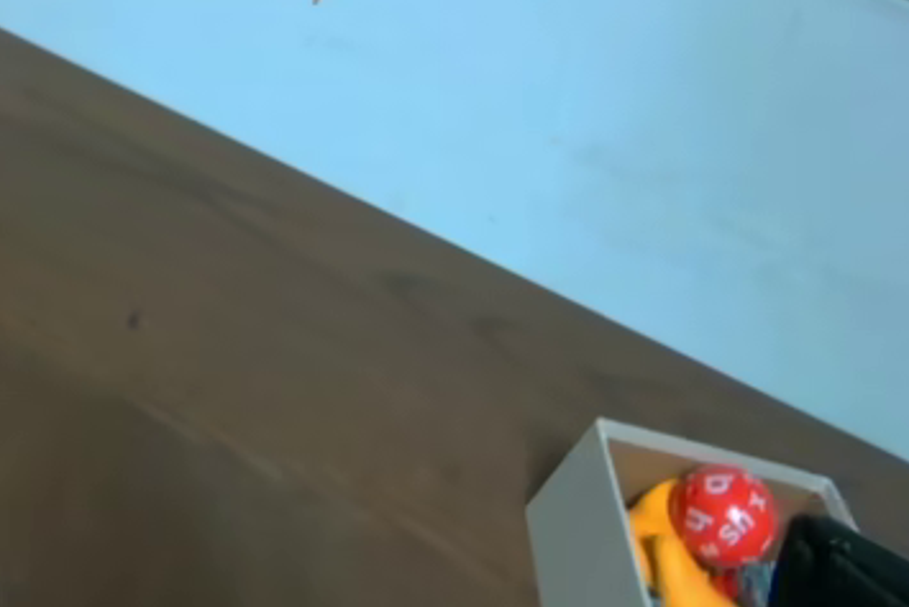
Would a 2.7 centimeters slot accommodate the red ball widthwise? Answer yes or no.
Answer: no
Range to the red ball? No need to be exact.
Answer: Looking through the camera, the red ball is about 51 centimeters away.
